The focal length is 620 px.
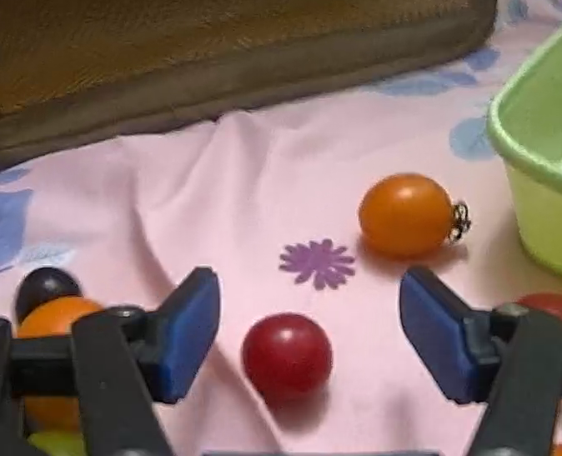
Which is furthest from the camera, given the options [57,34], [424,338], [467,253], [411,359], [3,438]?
[57,34]

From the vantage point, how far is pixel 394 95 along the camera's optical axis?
307 millimetres

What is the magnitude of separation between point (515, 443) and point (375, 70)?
284 millimetres

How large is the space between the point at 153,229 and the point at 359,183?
0.08 m

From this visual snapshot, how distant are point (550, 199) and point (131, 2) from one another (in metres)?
0.24

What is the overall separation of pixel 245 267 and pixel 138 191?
0.172ft

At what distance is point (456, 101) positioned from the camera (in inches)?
11.96

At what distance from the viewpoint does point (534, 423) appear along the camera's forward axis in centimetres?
6.9

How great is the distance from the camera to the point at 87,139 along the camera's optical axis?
0.27 meters

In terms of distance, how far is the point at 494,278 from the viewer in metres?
0.20

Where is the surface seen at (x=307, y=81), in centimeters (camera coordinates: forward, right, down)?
(31.2, 1.3, -7.5)

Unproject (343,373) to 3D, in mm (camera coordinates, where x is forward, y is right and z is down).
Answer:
(178, 18, 43)

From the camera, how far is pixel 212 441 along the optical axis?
0.16m

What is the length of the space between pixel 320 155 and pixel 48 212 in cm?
11.4

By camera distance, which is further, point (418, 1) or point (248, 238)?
point (418, 1)

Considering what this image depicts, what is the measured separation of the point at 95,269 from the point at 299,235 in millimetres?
73

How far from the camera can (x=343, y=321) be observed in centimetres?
19.3

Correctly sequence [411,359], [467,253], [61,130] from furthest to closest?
[61,130] → [467,253] → [411,359]

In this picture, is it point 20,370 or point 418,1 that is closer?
point 20,370

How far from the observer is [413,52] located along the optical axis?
1.105ft

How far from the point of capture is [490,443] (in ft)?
0.22

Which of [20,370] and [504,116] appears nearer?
[20,370]

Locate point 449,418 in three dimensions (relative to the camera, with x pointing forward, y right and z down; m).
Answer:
(0.164, 0.046, 0.054)
